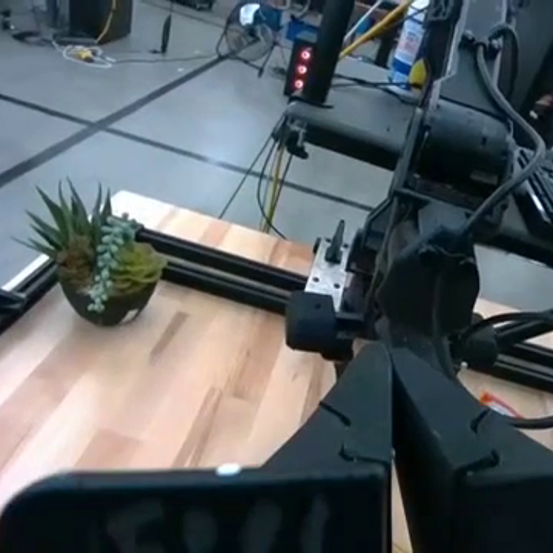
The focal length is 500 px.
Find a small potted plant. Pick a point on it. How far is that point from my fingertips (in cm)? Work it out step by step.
Where the fingertips would meet: pixel (394, 368), depth ~ 11.0 cm
Small potted plant: pixel (109, 268), depth ~ 51.0 cm
Ahead = object depth - fingertip depth = 51.0 - 11.0 = 40.0 cm
Right of the fingertips ~ -25.6 cm
Down from the fingertips ~ -3.3 cm
Distance = sqrt(ahead**2 + right**2 + down**2) = sqrt(40.0**2 + (-25.6)**2 + (-3.3)**2) = 47.6 cm
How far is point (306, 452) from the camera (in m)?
0.062
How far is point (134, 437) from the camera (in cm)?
45.2
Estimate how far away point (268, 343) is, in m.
0.598
